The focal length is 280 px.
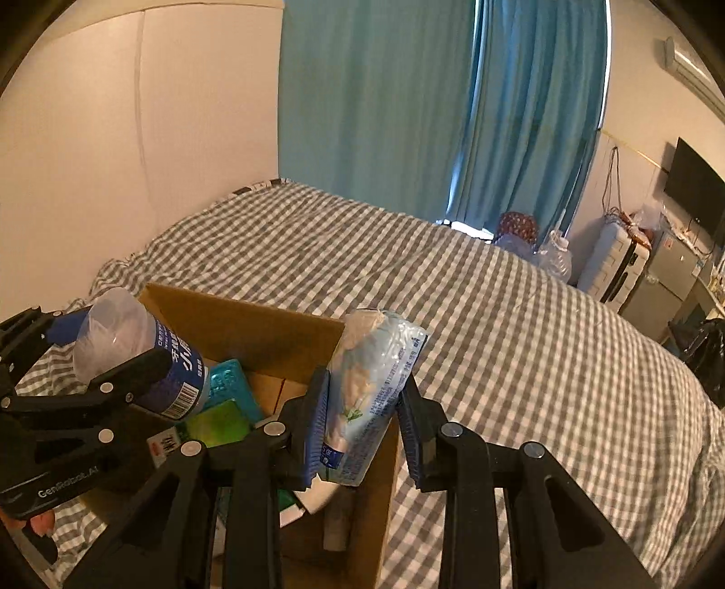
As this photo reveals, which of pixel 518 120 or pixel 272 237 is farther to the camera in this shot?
pixel 518 120

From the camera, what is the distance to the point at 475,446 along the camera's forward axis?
6.6 centimetres

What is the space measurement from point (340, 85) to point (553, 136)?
1.579 meters

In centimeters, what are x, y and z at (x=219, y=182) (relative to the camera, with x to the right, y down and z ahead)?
(-29.8, -25.6, 49.2)

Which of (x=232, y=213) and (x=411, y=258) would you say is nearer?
(x=411, y=258)

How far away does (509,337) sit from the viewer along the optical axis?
30.3cm

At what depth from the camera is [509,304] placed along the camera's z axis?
0.340 m

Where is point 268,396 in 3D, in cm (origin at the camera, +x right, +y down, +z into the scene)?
(-8.7, 8.6, 24.1)

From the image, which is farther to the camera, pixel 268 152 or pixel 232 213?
pixel 268 152

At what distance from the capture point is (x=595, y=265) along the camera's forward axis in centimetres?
126.4

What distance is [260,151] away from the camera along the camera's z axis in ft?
1.761

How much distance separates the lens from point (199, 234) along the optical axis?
1.359 ft

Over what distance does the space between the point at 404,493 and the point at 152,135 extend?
62.3 cm

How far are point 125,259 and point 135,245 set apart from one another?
3.8 centimetres

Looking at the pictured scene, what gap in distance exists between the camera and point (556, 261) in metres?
1.146

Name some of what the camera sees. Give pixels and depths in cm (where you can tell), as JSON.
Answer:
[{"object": "pale blue tissue pack", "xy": [372, 390], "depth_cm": 9.9}, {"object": "suitcase", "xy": [610, 263]}, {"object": "grey checked cover", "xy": [521, 317], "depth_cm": 32.2}, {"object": "teal packet", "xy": [229, 385]}, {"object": "tub", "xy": [136, 349], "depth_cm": 10.5}]

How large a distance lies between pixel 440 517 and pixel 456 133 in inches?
76.97

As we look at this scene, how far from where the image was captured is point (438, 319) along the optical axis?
328mm
